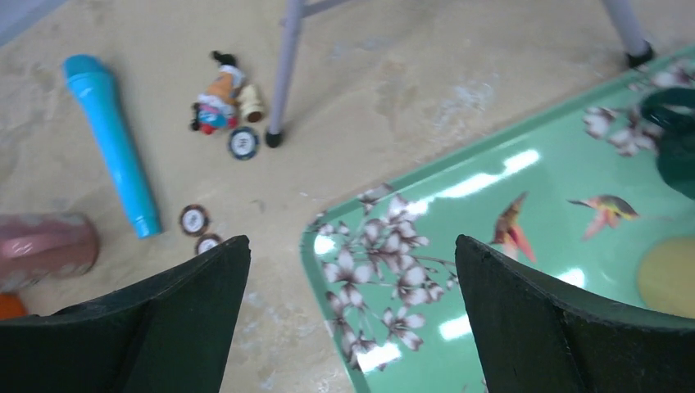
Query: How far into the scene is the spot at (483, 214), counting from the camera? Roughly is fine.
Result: Approximately 352 mm.
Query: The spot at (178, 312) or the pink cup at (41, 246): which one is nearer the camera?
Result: The spot at (178, 312) is closer to the camera.
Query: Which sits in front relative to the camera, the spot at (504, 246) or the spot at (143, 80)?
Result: Closer: the spot at (504, 246)
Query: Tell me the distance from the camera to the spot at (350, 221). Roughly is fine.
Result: It's about 383 mm away.
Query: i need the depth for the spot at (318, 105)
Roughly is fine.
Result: Maybe 395 mm.
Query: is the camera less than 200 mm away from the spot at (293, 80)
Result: no
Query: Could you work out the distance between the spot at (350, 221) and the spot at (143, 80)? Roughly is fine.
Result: Around 321 mm, point to point.
